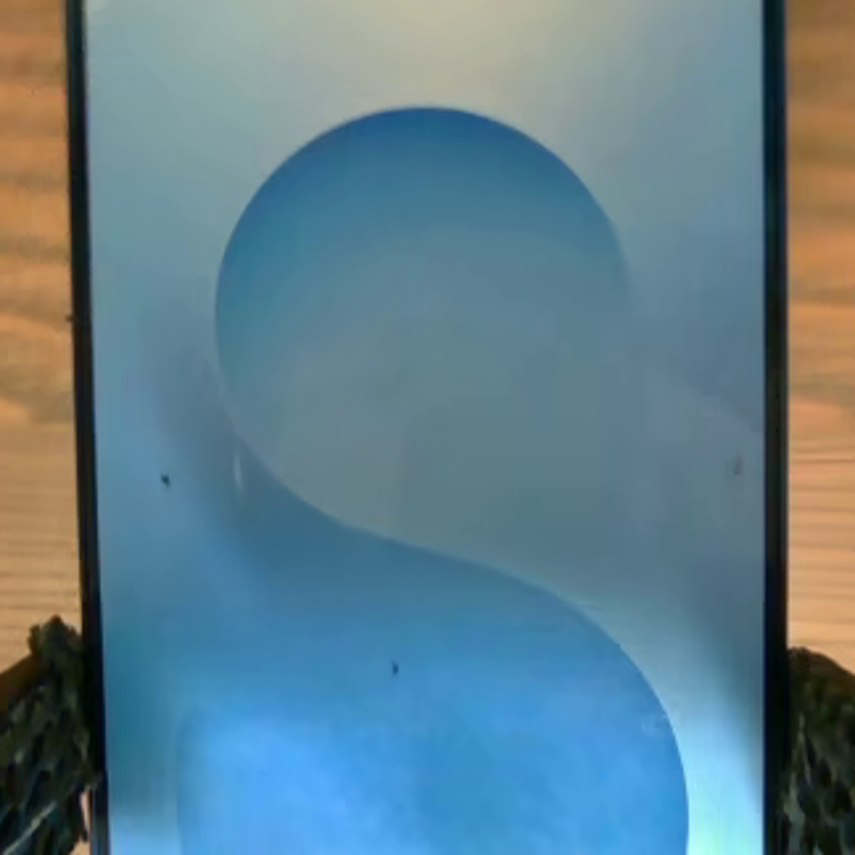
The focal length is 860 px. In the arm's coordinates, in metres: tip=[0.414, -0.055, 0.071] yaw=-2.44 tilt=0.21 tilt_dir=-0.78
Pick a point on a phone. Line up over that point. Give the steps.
Phone: pixel (426, 127)
Where the gripper would land: (429, 705)
Offset right in the picture ≈ -0.001 m
Offset up in the picture ≈ 0.061 m
Picture right, in the arm's axes = (cos(yaw), sin(yaw)) = (cos(-2.44), sin(-2.44)) = (-0.764, -0.645)
Picture up, in the arm's axes = (-sin(yaw), cos(yaw)) = (0.645, -0.764)
Move = offset right * picture right + offset up * picture up = -0.001 * (-0.764, -0.645) + 0.061 * (0.645, -0.764) = (0.040, -0.046) m
Goal = tip + move = (0.414, -0.055) + (0.040, -0.046) = (0.454, -0.101) m
Distance to move = sqrt(0.040^2 + (-0.046)^2) = 0.061 m
Already lined up (within 0.02 m)? 0.061 >= 0.02, so no
